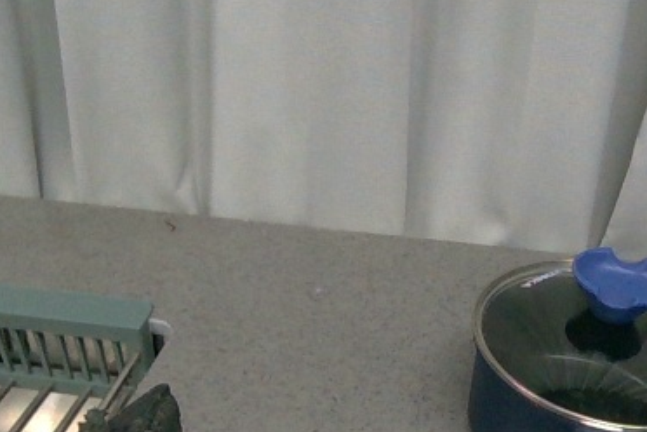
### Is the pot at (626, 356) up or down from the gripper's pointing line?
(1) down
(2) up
(1) down

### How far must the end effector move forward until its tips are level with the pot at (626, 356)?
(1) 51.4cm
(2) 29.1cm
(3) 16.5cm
(2) 29.1cm

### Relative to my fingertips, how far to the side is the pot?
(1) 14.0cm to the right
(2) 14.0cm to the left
(1) 14.0cm to the right

